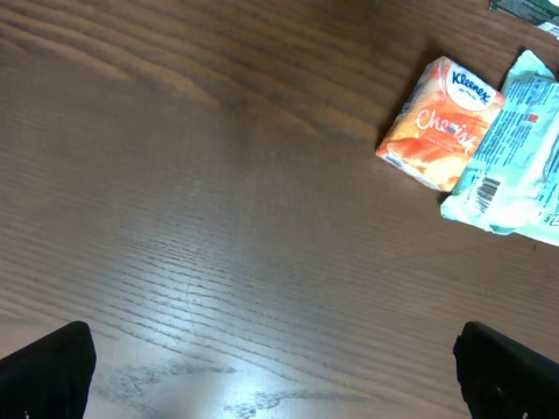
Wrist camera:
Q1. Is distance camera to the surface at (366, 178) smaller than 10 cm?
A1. no

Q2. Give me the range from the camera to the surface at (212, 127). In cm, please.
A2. It's about 26.0 cm away.

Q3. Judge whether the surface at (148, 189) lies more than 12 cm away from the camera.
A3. yes

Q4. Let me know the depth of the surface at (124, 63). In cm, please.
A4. Maybe 25.0 cm.

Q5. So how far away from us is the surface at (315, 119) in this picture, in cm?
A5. About 26.6 cm.

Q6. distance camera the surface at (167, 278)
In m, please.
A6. Looks like 0.266 m.

